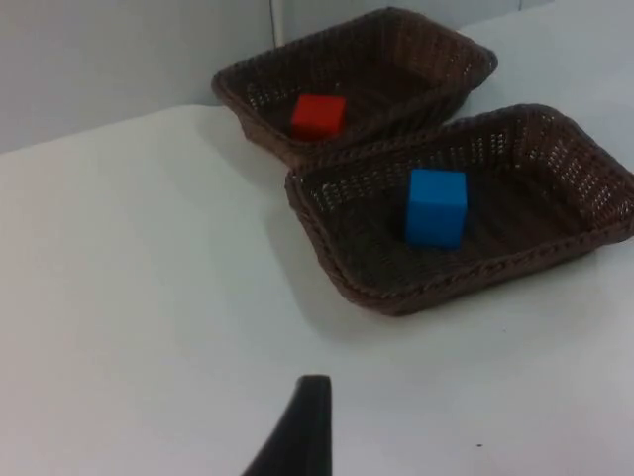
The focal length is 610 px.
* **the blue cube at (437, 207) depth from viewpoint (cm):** 52.7
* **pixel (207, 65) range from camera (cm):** 75.4
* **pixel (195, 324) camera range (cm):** 52.5
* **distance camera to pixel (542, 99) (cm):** 75.4
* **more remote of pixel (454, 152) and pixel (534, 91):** pixel (534, 91)
